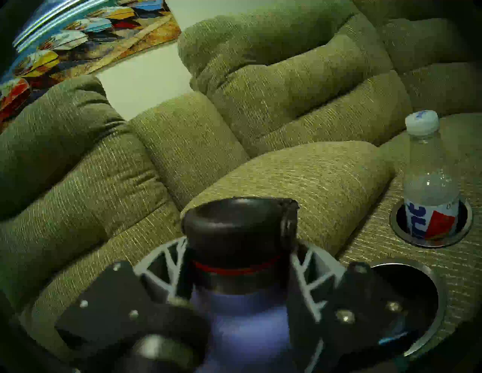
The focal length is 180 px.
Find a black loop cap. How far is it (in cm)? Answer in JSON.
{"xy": [238, 232], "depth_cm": 7.9}
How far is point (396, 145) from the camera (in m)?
0.463
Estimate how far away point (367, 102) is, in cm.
53.5
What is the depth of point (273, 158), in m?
0.399
